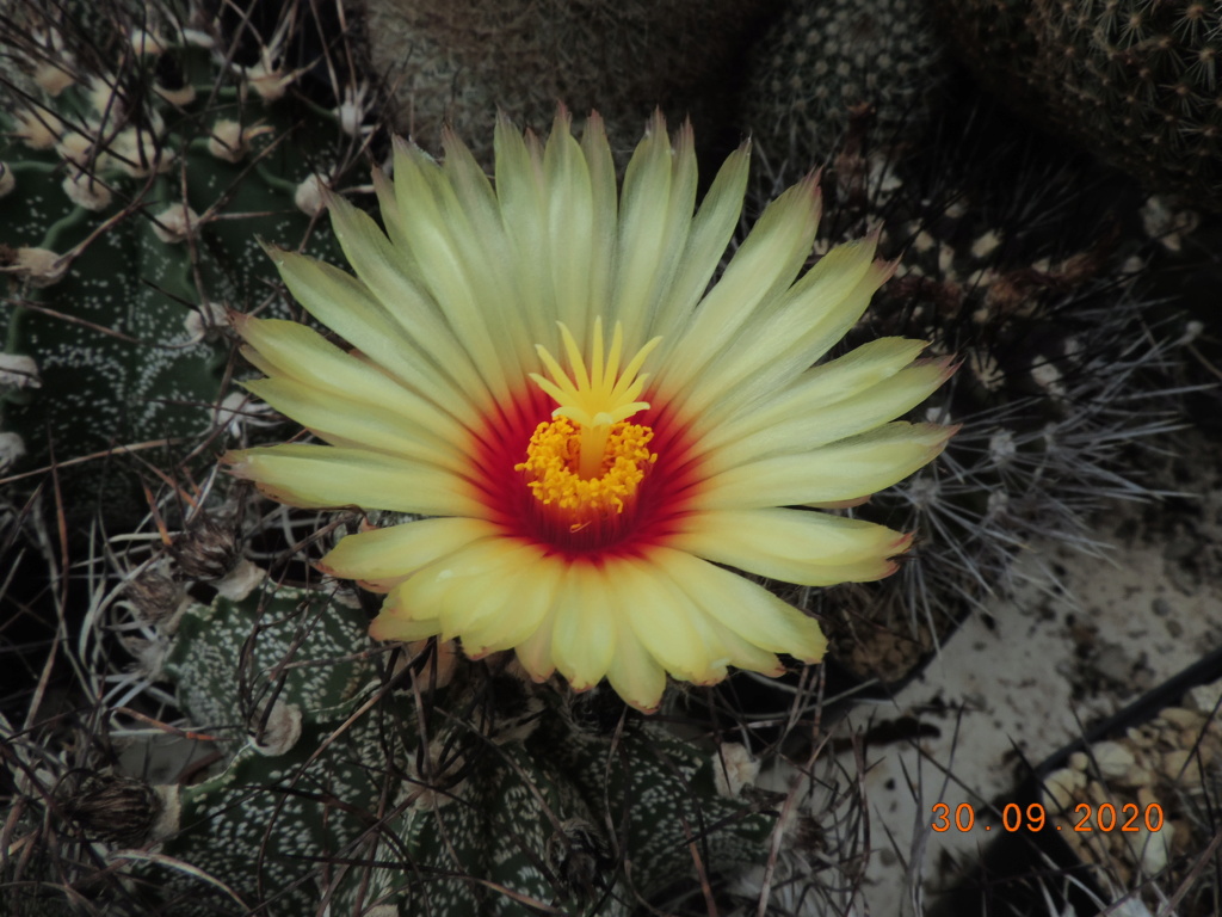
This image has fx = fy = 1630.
Camera-wise, the pale yellow petal seen at 353,479 or point 1019,314, which is closer? -> The pale yellow petal seen at 353,479
Camera-wise, the yellow cactus flower seen at 590,410 or point 1056,12, which is closer? -> The yellow cactus flower seen at 590,410
Camera-wise, point 1023,332 or point 945,131, which is closer? -> Point 1023,332
